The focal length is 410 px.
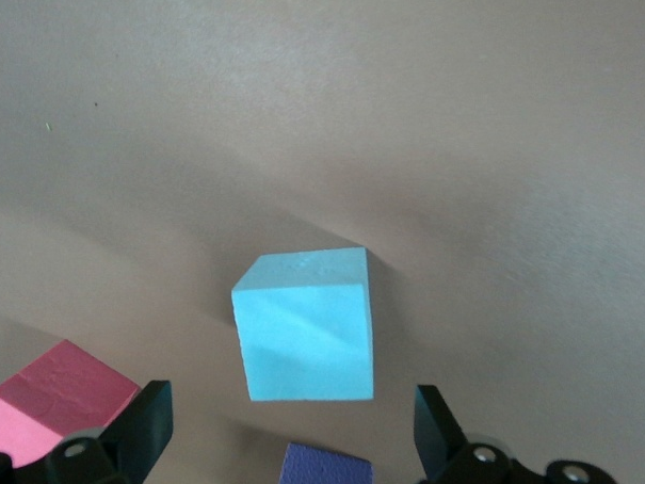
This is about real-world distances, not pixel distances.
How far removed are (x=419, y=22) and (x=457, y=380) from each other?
0.20m

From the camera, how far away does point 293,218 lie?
9.27 inches

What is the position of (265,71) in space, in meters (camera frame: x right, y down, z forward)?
(-0.030, -0.089, 0.216)

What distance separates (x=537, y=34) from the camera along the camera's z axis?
0.20 metres

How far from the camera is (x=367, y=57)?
21.0 centimetres

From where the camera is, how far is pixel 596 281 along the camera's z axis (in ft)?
0.74

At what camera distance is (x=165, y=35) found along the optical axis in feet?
0.71

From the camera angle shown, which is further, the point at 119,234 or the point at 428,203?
the point at 119,234

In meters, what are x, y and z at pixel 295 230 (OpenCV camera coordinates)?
(-0.015, -0.006, 0.237)

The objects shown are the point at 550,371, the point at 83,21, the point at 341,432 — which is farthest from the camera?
the point at 341,432

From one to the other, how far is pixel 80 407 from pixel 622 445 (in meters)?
0.33

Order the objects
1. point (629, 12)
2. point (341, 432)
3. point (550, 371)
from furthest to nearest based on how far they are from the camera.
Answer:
1. point (341, 432)
2. point (550, 371)
3. point (629, 12)

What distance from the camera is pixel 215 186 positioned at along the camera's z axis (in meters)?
0.23

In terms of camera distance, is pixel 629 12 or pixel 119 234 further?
pixel 119 234

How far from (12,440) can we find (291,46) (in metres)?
0.26

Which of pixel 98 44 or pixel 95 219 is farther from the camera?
pixel 95 219

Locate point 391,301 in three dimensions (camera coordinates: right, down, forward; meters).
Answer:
(0.041, 0.035, 0.242)

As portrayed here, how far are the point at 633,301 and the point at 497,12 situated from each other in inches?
6.71

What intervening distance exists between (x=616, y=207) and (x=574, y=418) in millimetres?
130

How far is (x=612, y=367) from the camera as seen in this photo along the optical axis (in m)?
0.24

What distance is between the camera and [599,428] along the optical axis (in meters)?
0.25

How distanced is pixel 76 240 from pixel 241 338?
138mm

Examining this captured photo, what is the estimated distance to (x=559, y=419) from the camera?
250 millimetres
